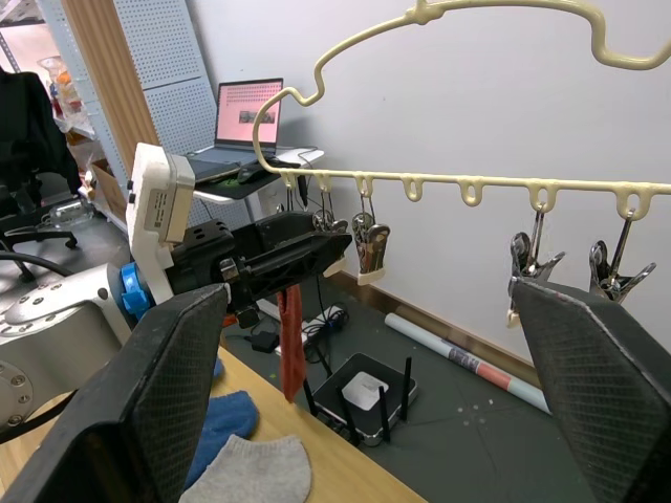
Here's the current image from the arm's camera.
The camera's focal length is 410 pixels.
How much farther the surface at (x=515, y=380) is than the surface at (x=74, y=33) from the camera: 74.2 centimeters.
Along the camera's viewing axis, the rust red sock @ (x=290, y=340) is 36.2 centimeters out.
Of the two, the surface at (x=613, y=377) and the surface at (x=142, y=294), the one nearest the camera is the surface at (x=613, y=377).
